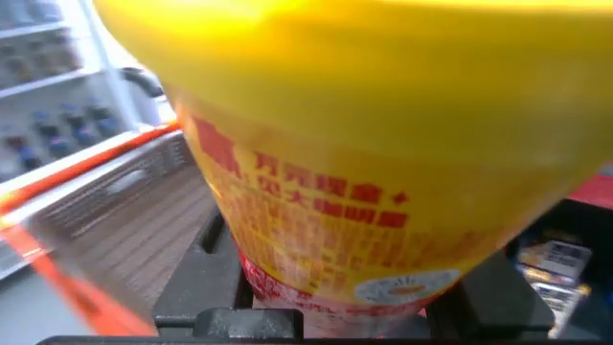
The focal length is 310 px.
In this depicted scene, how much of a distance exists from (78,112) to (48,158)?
24.0cm

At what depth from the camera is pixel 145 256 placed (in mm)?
532

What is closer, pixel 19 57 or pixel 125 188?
pixel 125 188

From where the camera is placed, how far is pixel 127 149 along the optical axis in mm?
620

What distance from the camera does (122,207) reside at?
0.625m

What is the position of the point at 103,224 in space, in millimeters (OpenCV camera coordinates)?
(-388, 95, 597)

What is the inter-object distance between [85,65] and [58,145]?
14.96 inches

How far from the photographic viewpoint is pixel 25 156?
4.354 ft

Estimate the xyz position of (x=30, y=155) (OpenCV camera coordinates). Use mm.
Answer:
(-1187, -82, 1337)

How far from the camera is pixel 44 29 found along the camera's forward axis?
4.276 ft

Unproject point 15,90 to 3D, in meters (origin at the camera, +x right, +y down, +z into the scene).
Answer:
(-1.187, -0.343, 1.273)

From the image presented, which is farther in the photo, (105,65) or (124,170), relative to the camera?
(105,65)

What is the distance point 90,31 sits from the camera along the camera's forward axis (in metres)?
1.408

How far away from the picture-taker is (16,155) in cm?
130.6

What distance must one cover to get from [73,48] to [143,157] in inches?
45.74

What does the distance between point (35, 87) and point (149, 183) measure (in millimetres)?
1116

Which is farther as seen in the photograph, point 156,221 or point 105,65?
point 105,65

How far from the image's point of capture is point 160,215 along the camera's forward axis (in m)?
0.600

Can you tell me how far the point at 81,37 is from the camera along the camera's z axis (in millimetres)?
1397

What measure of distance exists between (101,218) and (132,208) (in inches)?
2.25

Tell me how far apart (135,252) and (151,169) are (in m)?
0.183
